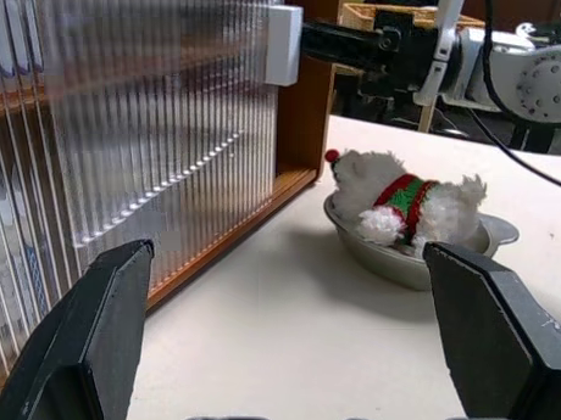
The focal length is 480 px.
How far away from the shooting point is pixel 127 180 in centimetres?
27.3

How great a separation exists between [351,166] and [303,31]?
4.72 inches

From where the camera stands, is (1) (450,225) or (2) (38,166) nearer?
(2) (38,166)

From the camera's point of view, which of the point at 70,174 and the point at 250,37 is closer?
the point at 70,174

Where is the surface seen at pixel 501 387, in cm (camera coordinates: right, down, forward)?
(3.6, 2.9, 7.7)

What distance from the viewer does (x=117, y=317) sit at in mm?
79

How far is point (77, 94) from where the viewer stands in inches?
9.07

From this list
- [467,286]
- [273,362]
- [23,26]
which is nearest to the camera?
[467,286]

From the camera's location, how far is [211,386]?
273mm

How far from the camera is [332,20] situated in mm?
477

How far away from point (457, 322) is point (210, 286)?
0.946 ft

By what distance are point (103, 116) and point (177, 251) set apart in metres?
0.116

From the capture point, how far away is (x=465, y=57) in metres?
0.373

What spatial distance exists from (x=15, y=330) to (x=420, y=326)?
0.254m

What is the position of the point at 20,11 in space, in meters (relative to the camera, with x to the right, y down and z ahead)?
(-0.108, -0.083, 0.196)

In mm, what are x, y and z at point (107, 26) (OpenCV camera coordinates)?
(-86, -92, 238)

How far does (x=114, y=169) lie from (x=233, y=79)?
0.120 m

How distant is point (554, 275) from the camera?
41.0 cm

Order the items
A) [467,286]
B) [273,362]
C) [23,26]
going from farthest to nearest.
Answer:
1. [273,362]
2. [23,26]
3. [467,286]

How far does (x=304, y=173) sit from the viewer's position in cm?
52.8

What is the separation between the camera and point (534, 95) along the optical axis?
357 mm

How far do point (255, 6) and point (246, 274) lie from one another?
200 millimetres

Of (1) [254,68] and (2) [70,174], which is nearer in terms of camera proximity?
(2) [70,174]
